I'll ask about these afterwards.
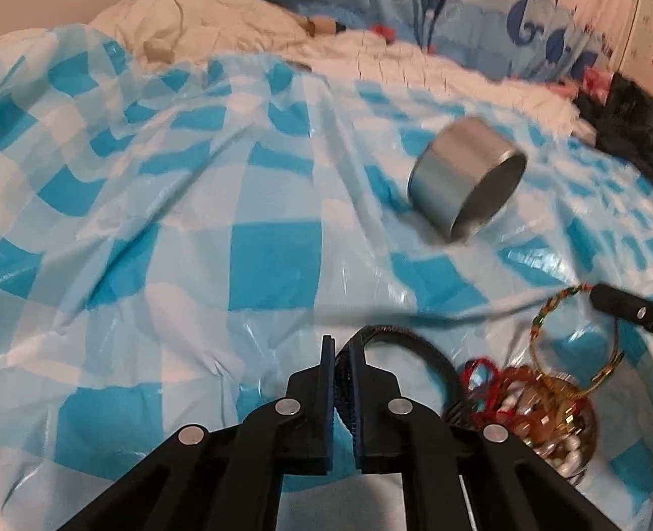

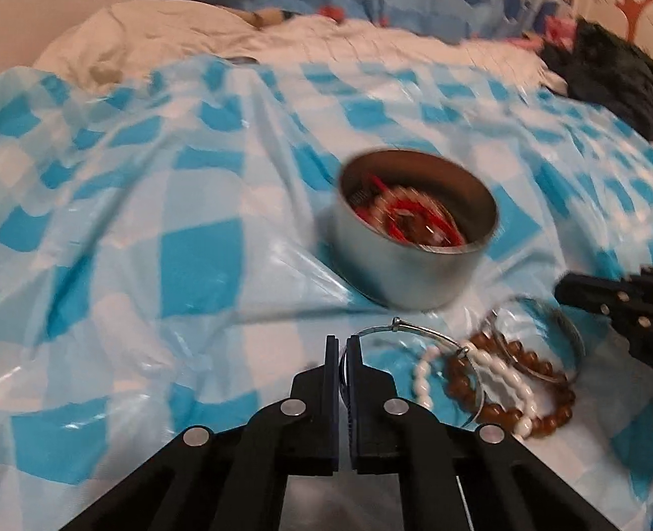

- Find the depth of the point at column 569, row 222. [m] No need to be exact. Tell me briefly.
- It's about 0.20 m away.
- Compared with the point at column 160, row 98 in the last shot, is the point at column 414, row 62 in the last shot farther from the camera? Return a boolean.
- True
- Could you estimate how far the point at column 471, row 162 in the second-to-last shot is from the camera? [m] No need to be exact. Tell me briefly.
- Somewhere near 0.19 m.
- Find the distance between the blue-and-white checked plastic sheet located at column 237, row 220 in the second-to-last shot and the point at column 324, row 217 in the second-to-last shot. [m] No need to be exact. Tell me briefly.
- ~0.06 m
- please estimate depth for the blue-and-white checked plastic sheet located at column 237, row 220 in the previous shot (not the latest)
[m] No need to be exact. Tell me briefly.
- 0.19 m, roughly.
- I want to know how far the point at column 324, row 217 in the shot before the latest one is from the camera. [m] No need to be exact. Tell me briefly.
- The depth is 0.20 m.
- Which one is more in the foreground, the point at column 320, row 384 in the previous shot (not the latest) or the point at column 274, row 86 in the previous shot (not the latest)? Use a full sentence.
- The point at column 320, row 384 in the previous shot (not the latest) is closer to the camera.
